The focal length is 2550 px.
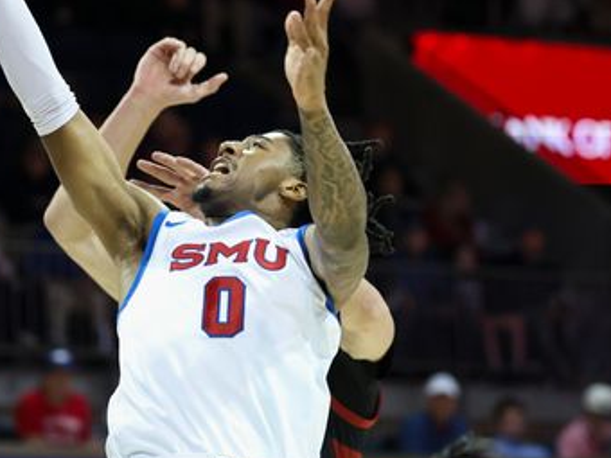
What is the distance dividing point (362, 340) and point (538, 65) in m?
15.8

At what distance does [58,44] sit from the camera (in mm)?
20029

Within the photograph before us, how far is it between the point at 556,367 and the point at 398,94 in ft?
13.9

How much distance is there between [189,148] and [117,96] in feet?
3.71

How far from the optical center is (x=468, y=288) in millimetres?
18675

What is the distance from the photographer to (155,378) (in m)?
6.59

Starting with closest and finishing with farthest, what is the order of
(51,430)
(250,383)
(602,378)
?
(250,383)
(51,430)
(602,378)

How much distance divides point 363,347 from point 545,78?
51.7ft

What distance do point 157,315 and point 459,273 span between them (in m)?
12.0

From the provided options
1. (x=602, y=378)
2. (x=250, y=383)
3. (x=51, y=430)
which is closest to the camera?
(x=250, y=383)

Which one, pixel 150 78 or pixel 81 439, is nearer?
pixel 150 78

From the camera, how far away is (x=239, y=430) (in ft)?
21.5

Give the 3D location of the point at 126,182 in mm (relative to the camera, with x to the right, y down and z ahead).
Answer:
(-491, -128, 7006)

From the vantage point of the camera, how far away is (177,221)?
273 inches

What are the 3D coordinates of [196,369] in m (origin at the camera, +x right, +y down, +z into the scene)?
(-0.28, 0.36, 6.56)

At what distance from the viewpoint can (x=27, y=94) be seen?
6.68 metres

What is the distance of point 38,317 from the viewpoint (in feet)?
55.6

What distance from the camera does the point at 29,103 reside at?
667 cm

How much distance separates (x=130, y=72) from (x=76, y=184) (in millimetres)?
13630

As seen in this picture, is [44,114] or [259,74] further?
[259,74]

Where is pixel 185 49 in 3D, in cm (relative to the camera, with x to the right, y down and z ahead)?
(-36, -54, 766)

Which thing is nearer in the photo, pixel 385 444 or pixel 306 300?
pixel 306 300

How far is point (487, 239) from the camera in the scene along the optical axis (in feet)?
68.4
